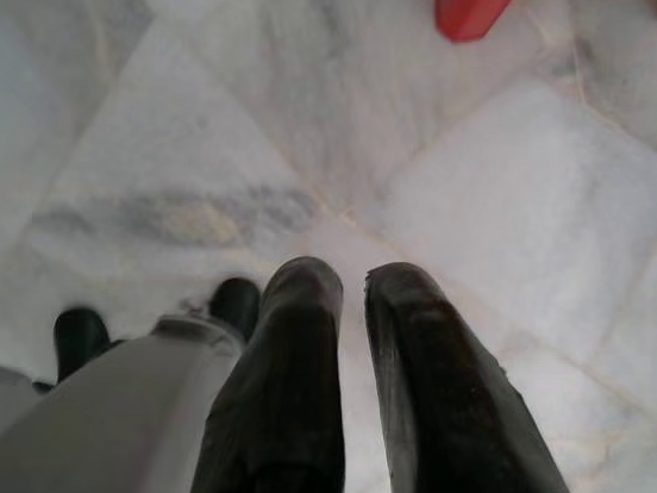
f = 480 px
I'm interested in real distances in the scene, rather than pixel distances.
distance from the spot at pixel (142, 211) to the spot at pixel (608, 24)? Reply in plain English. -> 0.666 m or so.
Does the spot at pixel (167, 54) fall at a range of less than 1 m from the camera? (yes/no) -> Yes
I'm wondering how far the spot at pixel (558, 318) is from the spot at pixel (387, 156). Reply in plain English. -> The distance is about 0.320 m.
